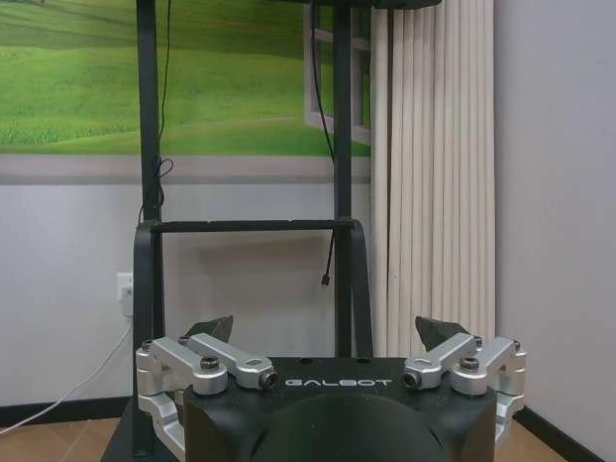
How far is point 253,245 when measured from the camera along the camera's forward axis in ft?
3.821

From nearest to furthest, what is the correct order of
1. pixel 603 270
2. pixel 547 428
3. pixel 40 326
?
pixel 603 270 < pixel 547 428 < pixel 40 326

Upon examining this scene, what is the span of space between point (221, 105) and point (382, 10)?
52.3 cm

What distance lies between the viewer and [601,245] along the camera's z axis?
0.848 metres

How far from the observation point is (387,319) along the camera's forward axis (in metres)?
1.103

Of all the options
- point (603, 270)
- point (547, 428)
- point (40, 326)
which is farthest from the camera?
point (40, 326)

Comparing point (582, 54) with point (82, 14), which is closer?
point (582, 54)

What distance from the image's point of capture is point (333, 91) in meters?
1.176

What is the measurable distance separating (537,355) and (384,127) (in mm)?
742

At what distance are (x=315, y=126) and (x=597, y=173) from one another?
0.721 metres

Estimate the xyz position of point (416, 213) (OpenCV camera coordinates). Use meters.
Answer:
(0.306, -0.049, 1.097)

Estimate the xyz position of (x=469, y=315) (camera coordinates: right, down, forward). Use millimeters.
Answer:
(475, 249, 1133)

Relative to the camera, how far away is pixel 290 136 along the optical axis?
1.162m

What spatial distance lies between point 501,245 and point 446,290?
0.723ft

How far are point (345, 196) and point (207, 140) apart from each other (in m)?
0.431

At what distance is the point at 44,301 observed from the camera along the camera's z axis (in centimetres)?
107.5

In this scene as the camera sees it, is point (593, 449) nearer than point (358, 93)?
Yes

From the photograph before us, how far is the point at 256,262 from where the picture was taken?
3.837 ft

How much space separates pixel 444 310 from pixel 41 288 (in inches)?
45.09

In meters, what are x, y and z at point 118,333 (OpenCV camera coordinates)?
(-0.550, 0.298, 1.113)

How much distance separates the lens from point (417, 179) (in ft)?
3.593

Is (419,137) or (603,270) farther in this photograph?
(419,137)

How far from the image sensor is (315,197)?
46.77 inches
